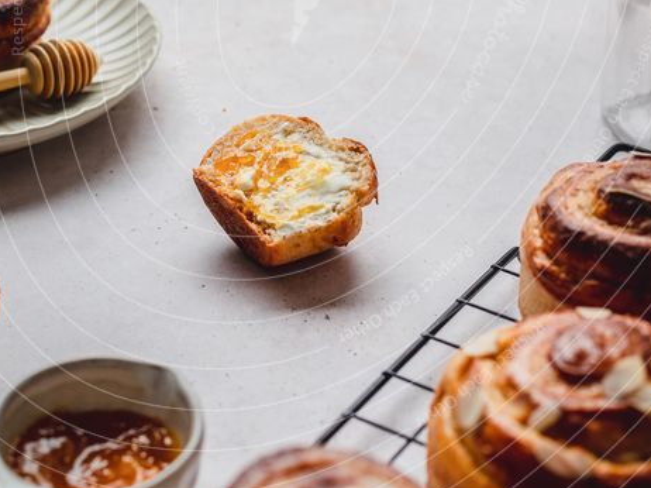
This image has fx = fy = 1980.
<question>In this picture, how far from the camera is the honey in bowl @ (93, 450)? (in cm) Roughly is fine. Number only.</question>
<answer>61</answer>
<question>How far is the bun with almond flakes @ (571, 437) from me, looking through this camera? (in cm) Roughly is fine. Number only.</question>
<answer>57</answer>
